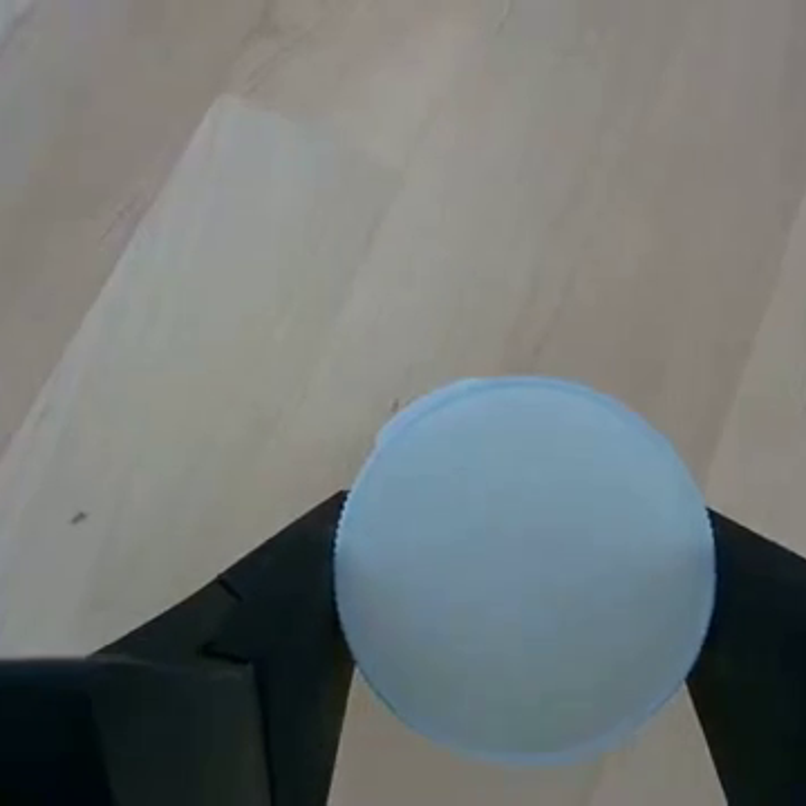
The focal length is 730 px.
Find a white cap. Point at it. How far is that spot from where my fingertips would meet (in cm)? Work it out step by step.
Where the fingertips would meet: at (523, 534), depth ≈ 11.0 cm
White cap: at (527, 540), depth ≈ 9.3 cm
Forward = object depth − fingertip depth = 9.3 − 11.0 = -1.7 cm
Right of the fingertips ≈ -0.1 cm
Down from the fingertips ≈ -0.2 cm
Straight-line distance = √(forward² + right² + down²) = √((-1.7)² + (-0.1)² + (-0.2)²) = 1.7 cm
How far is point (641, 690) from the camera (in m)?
0.090
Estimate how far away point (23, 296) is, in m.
0.164
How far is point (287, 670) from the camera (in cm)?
7.0
